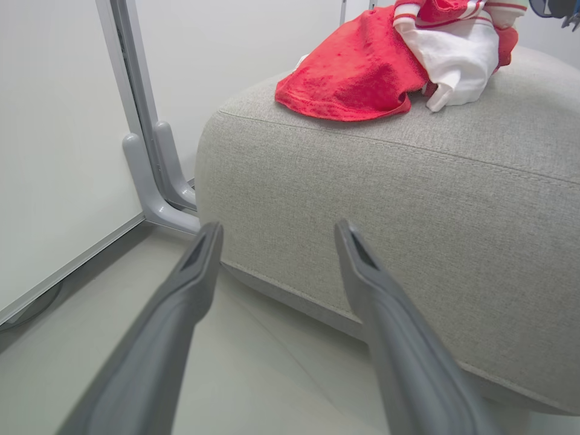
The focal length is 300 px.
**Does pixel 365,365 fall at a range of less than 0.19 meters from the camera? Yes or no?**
No.

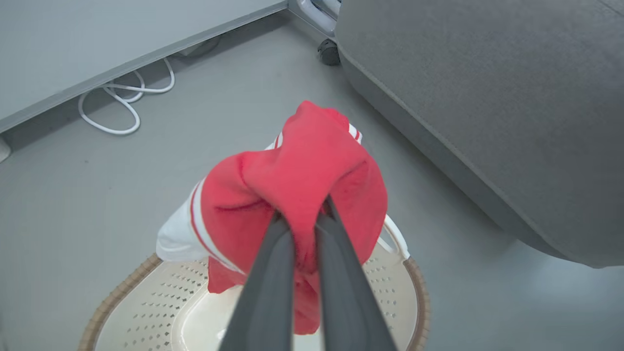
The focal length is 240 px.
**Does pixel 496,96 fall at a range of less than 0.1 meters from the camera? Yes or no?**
No.

